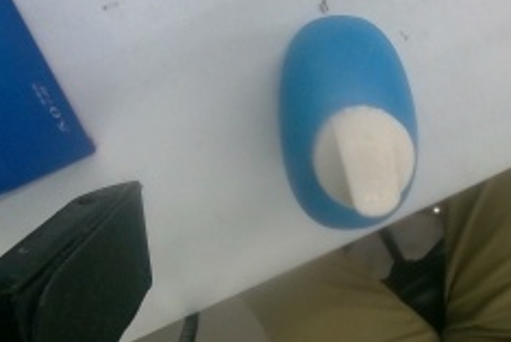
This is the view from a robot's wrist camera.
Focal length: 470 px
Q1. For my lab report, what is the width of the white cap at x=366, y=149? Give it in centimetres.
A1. 3.2

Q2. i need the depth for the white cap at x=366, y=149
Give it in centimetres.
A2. 14.5

